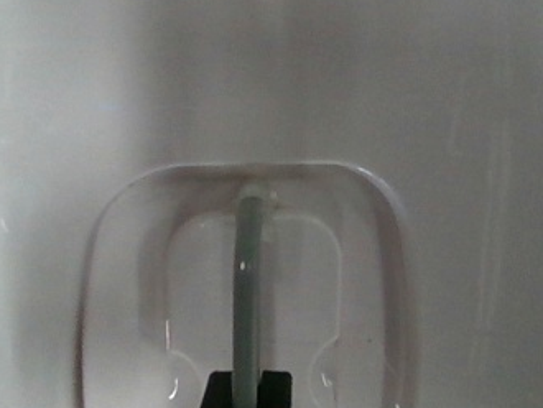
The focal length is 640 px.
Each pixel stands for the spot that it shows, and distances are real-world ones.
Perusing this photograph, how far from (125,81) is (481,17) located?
10.0 cm

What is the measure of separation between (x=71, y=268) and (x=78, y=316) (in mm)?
14

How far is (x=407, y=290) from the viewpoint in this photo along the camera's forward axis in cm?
19.2

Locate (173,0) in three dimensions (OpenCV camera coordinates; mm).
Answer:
(-26, -53, 164)

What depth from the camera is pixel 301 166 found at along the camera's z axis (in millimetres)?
181

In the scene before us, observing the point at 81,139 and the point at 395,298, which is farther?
the point at 395,298

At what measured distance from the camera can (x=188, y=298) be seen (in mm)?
181

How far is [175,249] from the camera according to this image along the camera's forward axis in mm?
178

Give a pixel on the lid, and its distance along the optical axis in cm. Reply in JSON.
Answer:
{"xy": [415, 15], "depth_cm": 17.5}

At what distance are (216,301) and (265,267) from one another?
0.055 ft

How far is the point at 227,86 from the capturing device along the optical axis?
0.562ft

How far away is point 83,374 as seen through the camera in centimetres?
18.1

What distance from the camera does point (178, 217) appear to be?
0.177m

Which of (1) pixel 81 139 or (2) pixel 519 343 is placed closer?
(1) pixel 81 139

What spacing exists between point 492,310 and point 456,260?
20 mm

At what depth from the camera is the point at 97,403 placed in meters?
0.183

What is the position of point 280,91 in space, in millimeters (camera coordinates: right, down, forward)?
(3, -31, 174)
